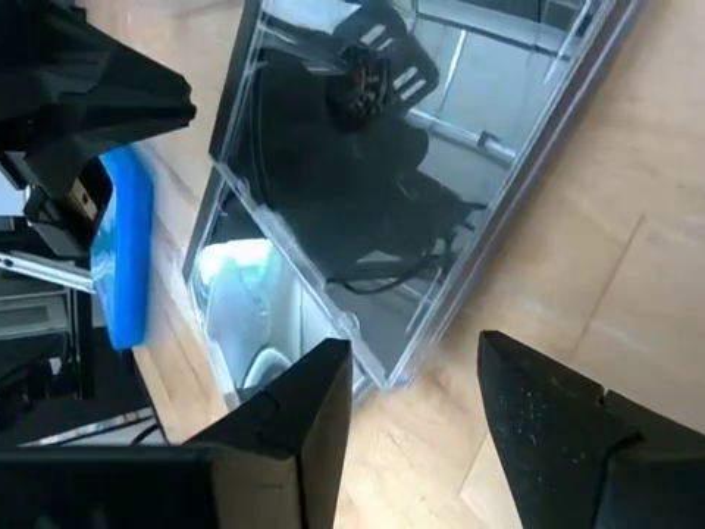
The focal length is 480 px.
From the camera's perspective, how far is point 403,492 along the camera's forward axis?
0.145 m

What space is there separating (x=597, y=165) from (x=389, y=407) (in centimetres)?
9.3

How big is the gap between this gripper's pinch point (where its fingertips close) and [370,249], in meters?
0.051

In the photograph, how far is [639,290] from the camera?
8.8 centimetres

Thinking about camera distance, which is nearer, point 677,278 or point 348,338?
point 677,278

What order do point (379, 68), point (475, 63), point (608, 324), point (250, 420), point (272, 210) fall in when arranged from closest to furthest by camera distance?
point (250, 420), point (608, 324), point (475, 63), point (379, 68), point (272, 210)

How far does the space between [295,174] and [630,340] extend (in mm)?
130

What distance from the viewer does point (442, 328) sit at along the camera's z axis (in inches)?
5.08

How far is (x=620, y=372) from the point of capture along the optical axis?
9.1cm

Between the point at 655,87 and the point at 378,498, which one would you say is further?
the point at 378,498

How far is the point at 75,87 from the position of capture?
0.665 ft

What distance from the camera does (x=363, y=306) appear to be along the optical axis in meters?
0.154

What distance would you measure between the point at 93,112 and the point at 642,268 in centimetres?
21.9

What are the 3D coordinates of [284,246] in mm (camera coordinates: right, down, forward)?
(-27, -7, 192)

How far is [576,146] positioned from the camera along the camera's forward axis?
0.096 metres

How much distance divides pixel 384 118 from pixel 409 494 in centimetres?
11.3

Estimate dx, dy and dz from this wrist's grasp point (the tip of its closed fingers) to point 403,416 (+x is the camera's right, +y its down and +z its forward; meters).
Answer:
(0.000, 0.027, 0.035)

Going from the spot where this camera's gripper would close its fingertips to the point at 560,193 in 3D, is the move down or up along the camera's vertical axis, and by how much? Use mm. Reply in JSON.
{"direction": "up", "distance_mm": 34}

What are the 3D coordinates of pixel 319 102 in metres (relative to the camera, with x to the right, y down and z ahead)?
(-0.011, -0.057, 0.170)

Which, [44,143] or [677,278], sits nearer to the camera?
[677,278]

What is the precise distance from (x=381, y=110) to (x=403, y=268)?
48 millimetres

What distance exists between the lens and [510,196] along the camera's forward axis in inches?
4.33

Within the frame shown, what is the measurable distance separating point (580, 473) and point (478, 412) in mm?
59

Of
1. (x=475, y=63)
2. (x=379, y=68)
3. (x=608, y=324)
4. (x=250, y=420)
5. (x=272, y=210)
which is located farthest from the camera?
(x=272, y=210)

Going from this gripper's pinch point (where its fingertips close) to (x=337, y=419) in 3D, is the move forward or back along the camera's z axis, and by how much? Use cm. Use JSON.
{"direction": "back", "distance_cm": 2.6}

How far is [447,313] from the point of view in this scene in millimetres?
127

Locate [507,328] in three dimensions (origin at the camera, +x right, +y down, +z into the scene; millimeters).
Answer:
(37, 15, 112)
